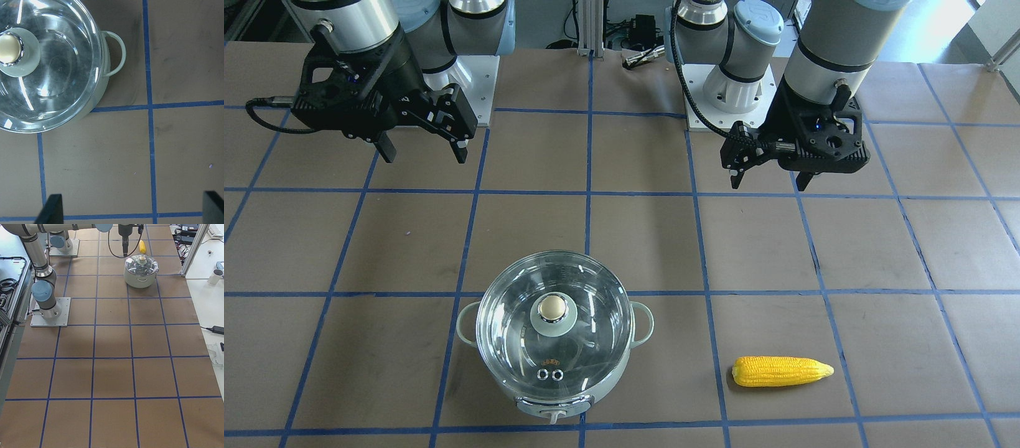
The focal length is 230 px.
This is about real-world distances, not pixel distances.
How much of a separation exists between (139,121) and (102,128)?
8.2 cm

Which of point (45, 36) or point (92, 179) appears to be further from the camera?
point (92, 179)

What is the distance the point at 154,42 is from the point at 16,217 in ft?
1.628

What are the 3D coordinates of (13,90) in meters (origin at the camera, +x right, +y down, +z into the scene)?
(-0.182, -0.041, 0.428)

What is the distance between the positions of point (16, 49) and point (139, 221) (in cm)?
42.7

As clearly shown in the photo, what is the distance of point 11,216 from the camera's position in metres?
0.530

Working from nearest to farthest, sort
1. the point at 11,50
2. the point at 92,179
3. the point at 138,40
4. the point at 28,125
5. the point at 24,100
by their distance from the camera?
1. the point at 11,50
2. the point at 28,125
3. the point at 24,100
4. the point at 138,40
5. the point at 92,179

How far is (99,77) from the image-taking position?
0.357 metres

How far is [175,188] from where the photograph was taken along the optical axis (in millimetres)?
495

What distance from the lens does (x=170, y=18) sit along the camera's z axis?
46.7 cm

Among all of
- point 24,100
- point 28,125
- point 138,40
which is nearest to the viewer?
point 28,125

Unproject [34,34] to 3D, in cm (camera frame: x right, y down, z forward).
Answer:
(-14.3, -14.4, 42.4)

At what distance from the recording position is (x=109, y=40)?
0.479m

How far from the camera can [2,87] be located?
42.0cm

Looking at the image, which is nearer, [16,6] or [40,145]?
[16,6]

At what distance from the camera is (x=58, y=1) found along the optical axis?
14.51 inches

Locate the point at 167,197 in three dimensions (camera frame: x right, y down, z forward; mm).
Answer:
(121, 187, 498)

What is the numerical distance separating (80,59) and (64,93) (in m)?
0.069

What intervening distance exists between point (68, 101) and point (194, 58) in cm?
27.1

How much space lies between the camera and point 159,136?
0.489 metres

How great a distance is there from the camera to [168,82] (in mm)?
478

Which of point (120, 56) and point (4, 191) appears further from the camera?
point (4, 191)
